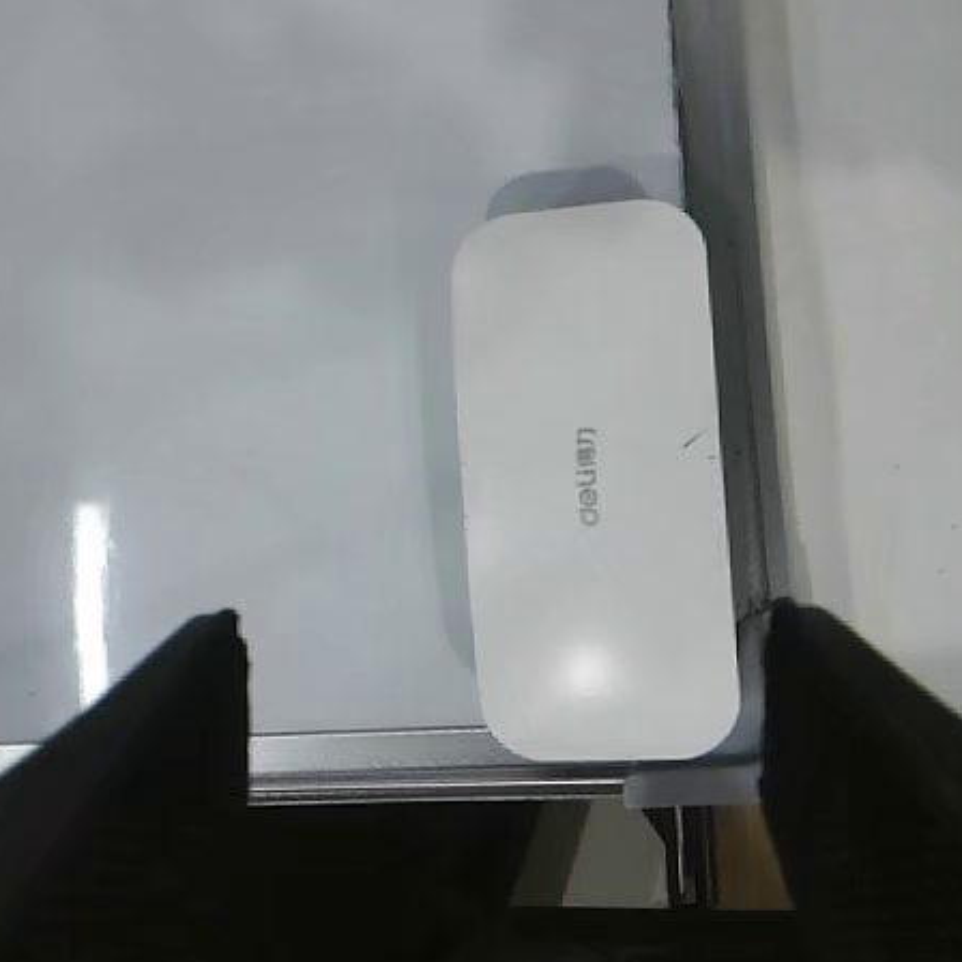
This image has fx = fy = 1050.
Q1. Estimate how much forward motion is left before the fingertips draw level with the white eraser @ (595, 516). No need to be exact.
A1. About 0.12 meters.

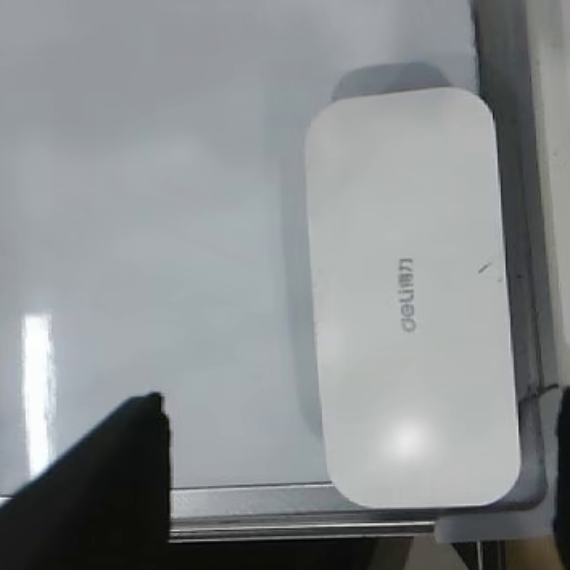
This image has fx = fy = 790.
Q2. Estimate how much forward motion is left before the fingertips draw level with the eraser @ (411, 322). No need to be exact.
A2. About 0.12 meters.

